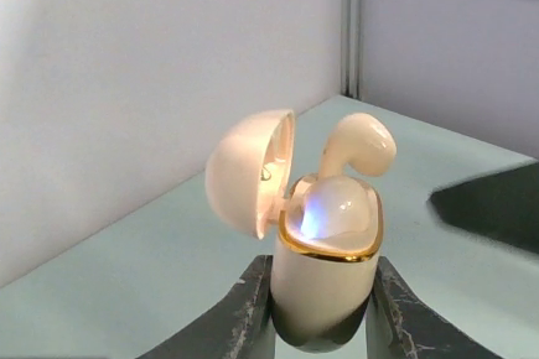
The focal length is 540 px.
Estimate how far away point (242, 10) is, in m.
0.750
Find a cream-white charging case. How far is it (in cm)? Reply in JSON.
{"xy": [322, 272], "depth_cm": 10.6}
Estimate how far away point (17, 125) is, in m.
0.559
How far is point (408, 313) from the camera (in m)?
0.101
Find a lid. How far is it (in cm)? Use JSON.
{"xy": [249, 161], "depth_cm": 10.7}
